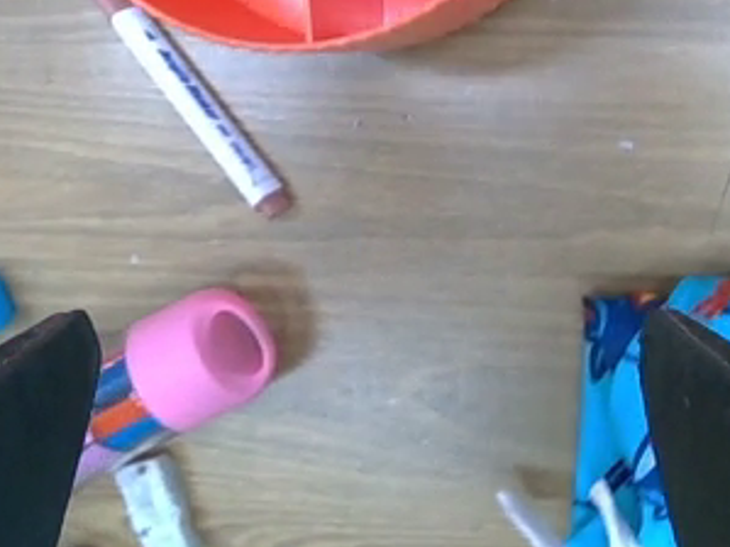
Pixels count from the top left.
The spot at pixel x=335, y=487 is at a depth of 36 cm.
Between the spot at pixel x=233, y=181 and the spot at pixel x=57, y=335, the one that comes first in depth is the spot at pixel x=57, y=335.
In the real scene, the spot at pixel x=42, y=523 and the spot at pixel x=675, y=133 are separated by 23 cm, point to point.
